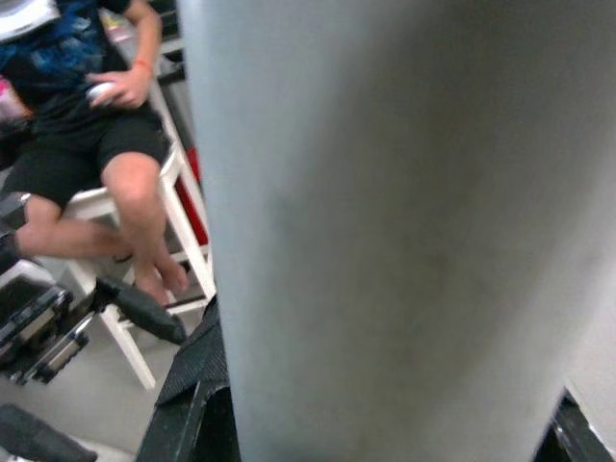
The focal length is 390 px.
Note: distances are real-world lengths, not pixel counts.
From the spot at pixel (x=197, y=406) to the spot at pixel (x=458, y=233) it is 5 centimeters.
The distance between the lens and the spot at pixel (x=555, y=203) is 4 centimeters.
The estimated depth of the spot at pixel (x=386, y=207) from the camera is 5 centimeters.
